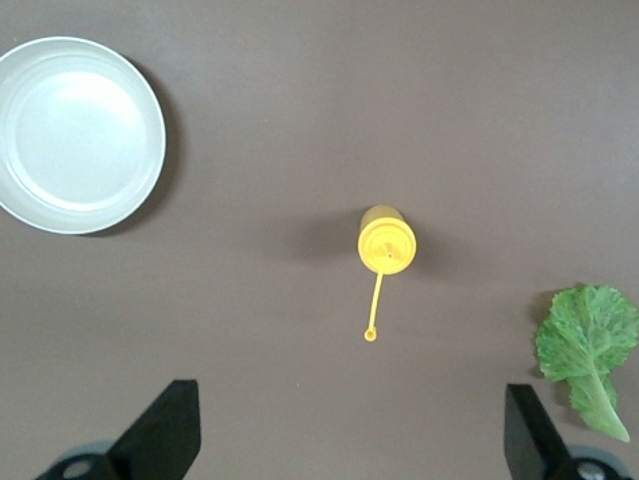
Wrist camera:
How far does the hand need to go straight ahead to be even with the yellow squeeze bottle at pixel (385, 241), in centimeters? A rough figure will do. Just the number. 26
